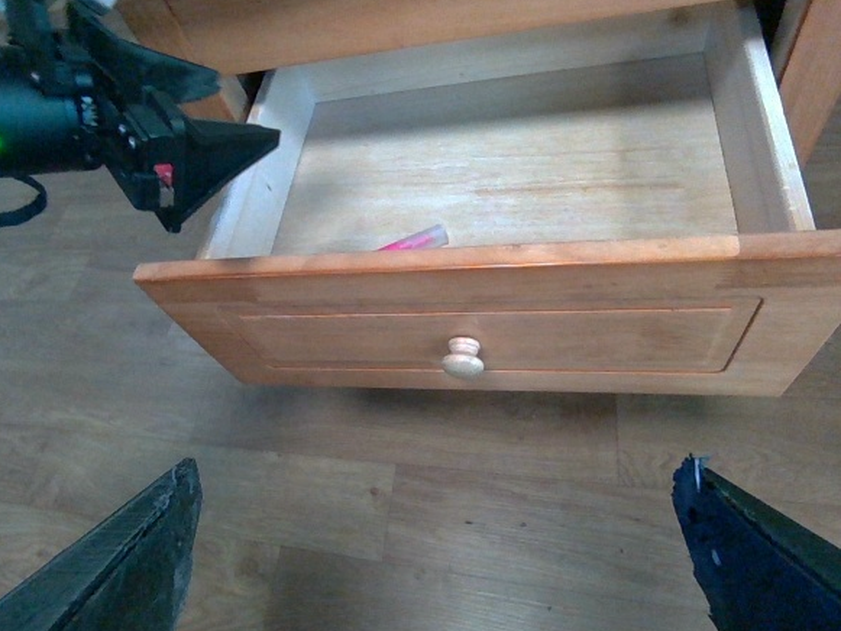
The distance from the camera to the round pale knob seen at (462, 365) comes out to 335 millimeters.
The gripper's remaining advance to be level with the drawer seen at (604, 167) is 356 millimeters.
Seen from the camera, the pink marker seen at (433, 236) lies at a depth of 423 millimeters.
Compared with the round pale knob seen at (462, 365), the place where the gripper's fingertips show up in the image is lower.
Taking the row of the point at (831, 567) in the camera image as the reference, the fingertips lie above it.
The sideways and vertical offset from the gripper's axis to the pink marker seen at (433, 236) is 31 millimeters to the right and 73 millimeters down.
